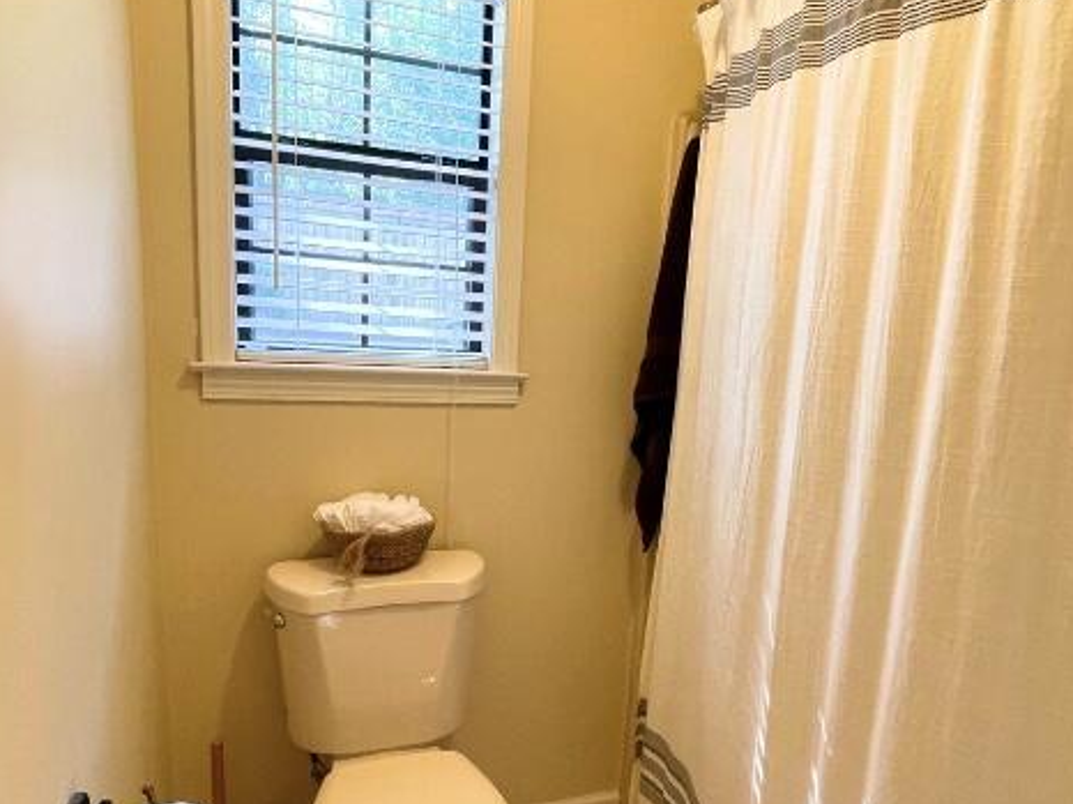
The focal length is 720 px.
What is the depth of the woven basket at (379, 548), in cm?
151.1
